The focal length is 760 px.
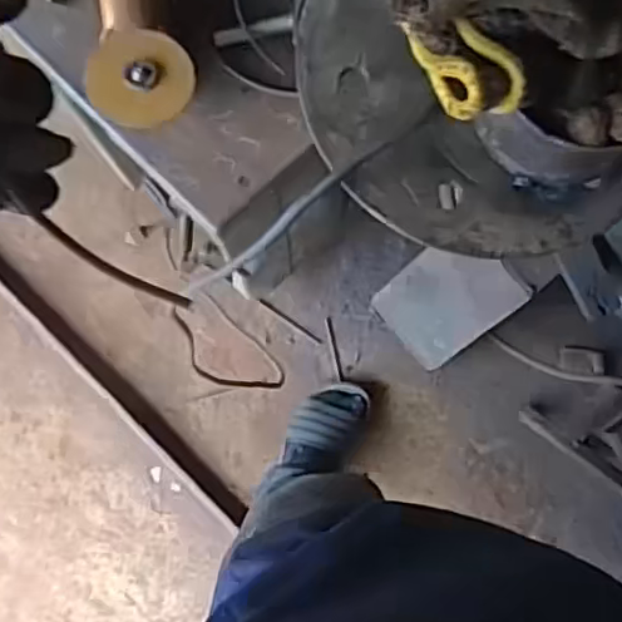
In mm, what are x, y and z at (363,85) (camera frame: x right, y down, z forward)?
(32, -137, 460)

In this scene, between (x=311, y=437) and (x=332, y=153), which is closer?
(x=332, y=153)

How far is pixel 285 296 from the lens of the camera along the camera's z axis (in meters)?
1.277

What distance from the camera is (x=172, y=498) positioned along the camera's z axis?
1.268 metres

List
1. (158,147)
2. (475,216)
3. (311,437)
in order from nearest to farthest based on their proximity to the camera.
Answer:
(475,216)
(158,147)
(311,437)

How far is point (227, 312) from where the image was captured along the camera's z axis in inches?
49.51

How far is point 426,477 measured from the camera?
1.253 meters

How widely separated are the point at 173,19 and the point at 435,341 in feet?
1.990

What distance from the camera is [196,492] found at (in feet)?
4.128

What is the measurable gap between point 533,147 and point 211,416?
3.128ft

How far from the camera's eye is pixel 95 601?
128.6 cm

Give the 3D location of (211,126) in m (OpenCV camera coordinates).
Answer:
(-0.099, -0.188, 0.788)

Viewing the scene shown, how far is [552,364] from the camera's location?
1.240m

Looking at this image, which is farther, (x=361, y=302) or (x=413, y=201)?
(x=361, y=302)

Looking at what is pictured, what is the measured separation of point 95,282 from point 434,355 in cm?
56.5

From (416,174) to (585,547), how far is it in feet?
3.190

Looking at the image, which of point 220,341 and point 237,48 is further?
point 220,341

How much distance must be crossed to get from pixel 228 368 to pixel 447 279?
0.395 m

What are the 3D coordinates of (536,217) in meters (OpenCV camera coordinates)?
(0.136, -0.056, 0.445)

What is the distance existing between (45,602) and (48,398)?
0.333 m

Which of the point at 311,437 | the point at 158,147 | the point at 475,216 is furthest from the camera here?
the point at 311,437

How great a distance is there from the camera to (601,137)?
36.7cm

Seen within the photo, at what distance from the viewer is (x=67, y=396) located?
1276mm
